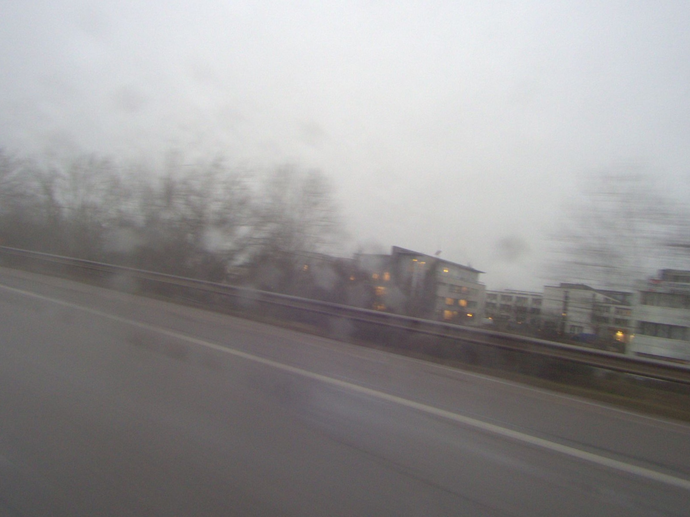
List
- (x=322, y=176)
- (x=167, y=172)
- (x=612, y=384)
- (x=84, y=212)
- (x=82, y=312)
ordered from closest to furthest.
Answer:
(x=82, y=312)
(x=612, y=384)
(x=167, y=172)
(x=322, y=176)
(x=84, y=212)

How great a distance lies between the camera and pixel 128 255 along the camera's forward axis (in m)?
21.3

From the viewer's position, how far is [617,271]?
42.0 ft

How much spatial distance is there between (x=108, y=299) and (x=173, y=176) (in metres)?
9.85

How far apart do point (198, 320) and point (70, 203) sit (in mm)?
24387

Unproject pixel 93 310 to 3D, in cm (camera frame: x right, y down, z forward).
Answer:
(-559, 111, 933)

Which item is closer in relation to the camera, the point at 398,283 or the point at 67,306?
the point at 67,306

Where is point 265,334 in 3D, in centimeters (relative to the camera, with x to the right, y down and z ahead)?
(-172, 159, 912)

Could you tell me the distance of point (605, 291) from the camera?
11.1 meters

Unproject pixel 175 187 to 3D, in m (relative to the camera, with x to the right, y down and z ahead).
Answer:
(-7.76, -3.14, 19.40)

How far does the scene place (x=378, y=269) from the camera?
118 ft

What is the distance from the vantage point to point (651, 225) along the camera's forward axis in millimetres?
10814

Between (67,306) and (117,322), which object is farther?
(67,306)

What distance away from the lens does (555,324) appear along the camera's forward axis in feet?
40.5

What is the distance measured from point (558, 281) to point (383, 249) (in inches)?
1012

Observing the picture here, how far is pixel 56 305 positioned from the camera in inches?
367

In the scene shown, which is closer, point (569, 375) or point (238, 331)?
point (238, 331)

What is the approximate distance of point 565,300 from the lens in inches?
452

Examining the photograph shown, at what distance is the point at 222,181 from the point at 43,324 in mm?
22653

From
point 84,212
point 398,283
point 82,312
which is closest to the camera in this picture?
point 82,312

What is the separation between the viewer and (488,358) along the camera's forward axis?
43.2 feet

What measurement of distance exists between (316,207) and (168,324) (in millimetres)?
12529

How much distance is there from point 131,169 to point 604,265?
1950 cm
